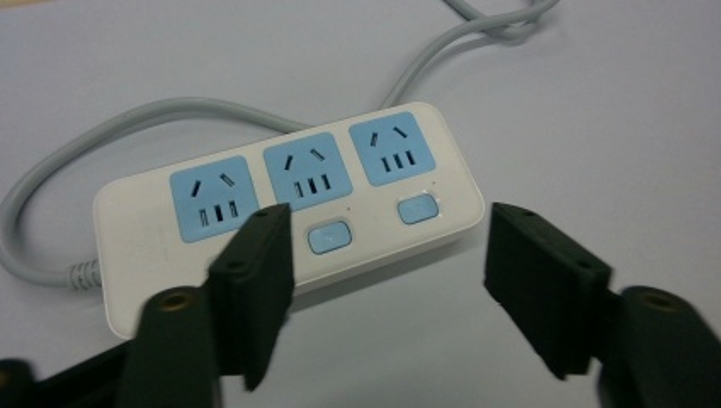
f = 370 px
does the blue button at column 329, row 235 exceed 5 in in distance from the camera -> Yes
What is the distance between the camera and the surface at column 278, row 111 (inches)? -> Roughly 8.5 in
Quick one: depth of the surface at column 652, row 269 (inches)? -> Roughly 8.0 in
